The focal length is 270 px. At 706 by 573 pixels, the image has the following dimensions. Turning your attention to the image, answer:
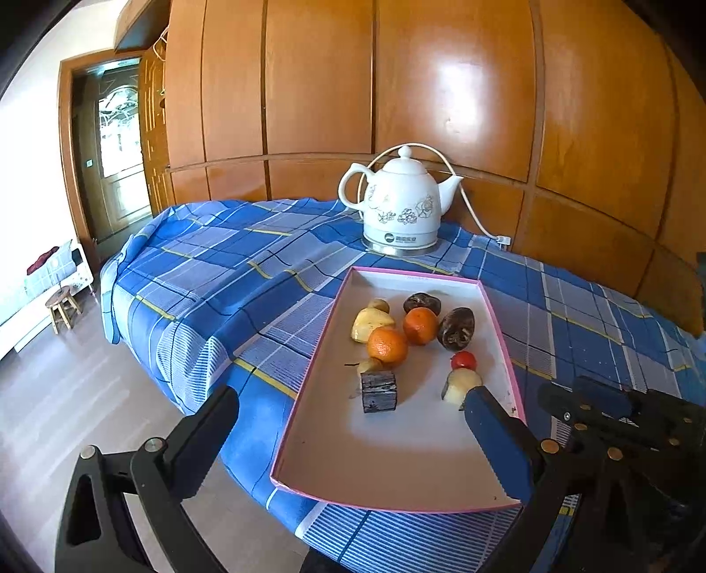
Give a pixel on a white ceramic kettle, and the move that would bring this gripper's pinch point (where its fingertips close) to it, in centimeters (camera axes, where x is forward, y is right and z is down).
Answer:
(403,209), offset (30.0, 8.8, -20.0)

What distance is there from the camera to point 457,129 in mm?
469

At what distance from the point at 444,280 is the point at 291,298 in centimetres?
21.1

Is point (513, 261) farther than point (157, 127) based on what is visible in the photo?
No

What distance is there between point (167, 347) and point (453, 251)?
523mm

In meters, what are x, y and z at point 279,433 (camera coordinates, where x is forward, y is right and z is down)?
(0.214, -0.063, 0.111)

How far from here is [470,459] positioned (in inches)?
7.05

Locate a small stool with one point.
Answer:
(57, 304)

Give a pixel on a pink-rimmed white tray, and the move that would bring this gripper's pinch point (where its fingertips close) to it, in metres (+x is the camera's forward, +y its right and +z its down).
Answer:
[397, 459], offset (0.055, 0.036, 0.083)

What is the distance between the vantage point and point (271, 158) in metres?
0.744

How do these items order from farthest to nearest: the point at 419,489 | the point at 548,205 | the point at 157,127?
the point at 157,127 → the point at 548,205 → the point at 419,489

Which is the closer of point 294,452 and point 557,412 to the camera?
point 557,412

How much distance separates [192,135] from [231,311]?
1.040 metres

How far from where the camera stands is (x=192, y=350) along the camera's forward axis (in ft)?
0.911

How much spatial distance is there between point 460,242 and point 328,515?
1.805 feet

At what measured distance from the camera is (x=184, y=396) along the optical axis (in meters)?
0.277

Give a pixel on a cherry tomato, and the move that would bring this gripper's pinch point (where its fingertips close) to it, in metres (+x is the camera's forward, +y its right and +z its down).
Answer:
[463,361], offset (0.111, 0.108, 0.017)

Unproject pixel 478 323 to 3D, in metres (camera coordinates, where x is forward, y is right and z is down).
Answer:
(0.315, 0.161, 0.020)

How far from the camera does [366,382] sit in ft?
0.680

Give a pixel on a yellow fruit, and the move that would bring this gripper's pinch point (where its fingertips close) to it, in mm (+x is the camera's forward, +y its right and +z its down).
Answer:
[369, 324], offset (152, 19, -17)

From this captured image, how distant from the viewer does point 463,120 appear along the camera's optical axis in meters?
0.450

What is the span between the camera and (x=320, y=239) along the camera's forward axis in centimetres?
52.0
